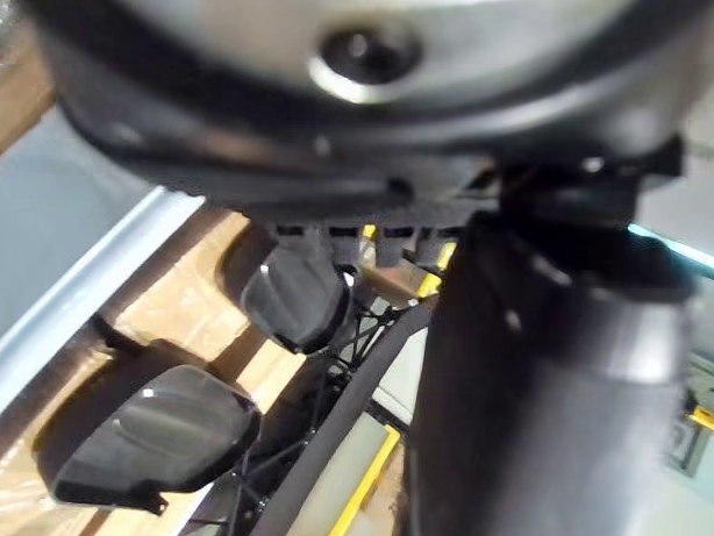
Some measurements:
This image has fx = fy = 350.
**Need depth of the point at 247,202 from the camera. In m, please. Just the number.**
0.065

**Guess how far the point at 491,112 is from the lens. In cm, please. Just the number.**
4.5

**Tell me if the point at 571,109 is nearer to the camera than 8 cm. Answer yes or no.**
Yes.

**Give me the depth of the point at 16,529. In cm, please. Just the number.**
30.0

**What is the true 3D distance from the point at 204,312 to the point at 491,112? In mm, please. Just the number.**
393

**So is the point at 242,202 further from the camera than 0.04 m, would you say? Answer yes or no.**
Yes.

